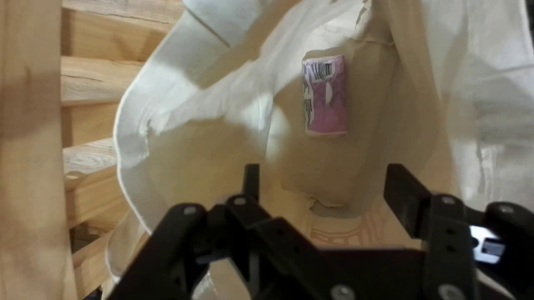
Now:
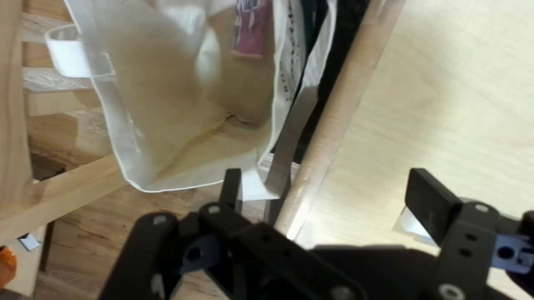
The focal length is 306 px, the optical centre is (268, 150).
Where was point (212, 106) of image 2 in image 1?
[289, 196]
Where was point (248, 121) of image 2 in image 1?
[335, 206]
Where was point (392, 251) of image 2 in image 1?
on the gripper
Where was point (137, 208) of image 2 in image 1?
hidden
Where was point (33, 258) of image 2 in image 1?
out of view
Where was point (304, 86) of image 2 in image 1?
hidden
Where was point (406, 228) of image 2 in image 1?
out of view
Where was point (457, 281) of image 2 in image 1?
on the gripper
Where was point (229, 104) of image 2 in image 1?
[309, 189]
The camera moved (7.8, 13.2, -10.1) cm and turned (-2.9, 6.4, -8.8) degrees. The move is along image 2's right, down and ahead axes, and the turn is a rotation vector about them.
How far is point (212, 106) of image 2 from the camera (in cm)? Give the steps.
Same point in image 1: (289, 196)
Lens distortion: small
With the camera's turn undone = (289, 196) rotated by (2.9, -6.4, 8.8) degrees = (249, 180)
Disparity in y = 180 - 106 = 74 px
Pixels from centre = 180 - 150 = 30 px
Depth = (focal length · move down - pixels from centre · move ahead) / disparity = (306 · 13.2 - 30 · (-10.1)) / 74 = (4039.2 - (-303)) / 74 = 4342.2 / 74 = 58.7 cm
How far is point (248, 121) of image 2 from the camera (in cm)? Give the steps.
Same point in image 1: (335, 206)
Lens distortion: small
With the camera's turn undone = (335, 206) rotated by (2.9, -6.4, 8.8) degrees = (292, 196)
Disparity in y = 196 - 121 = 75 px
Pixels from centre = 196 - 150 = 46 px
Depth = (focal length · move down - pixels from centre · move ahead) / disparity = (306 · 13.2 - 46 · (-10.1)) / 75 = (4039.2 - (-464.6)) / 75 = 4503.8 / 75 = 60.1 cm
